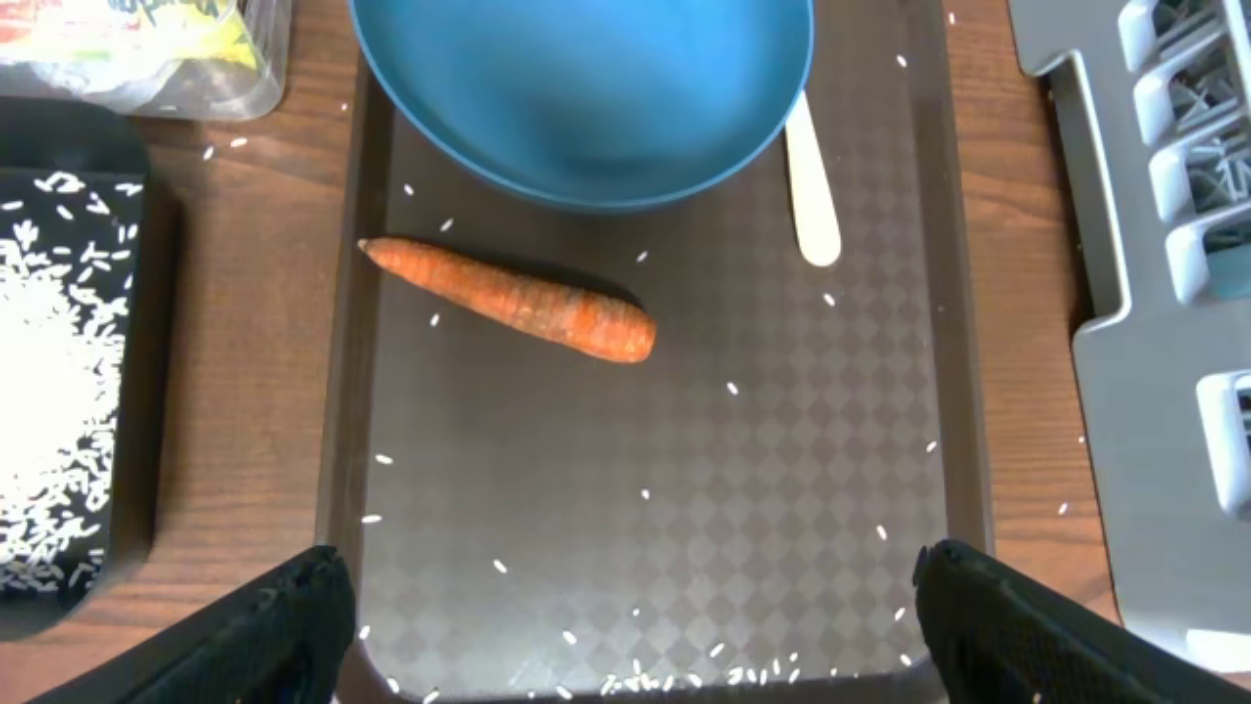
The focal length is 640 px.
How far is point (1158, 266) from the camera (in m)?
0.302
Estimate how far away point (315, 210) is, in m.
0.282
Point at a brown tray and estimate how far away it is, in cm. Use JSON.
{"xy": [532, 433], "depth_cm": 28.0}
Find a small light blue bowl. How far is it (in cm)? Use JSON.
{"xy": [601, 100], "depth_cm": 31.3}
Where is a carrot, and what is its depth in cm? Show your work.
Position in the image: (561, 313)
Opposite edges: (370, 257), (653, 342)
Span in pixels = sqrt((653 - 370)**2 + (342 - 257)**2) = 295 px
True span ~ 12.5 cm
Distance = focal length * true span / span in pixels = 640 * 12.5 / 295 = 27.1 cm
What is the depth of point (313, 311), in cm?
27.5
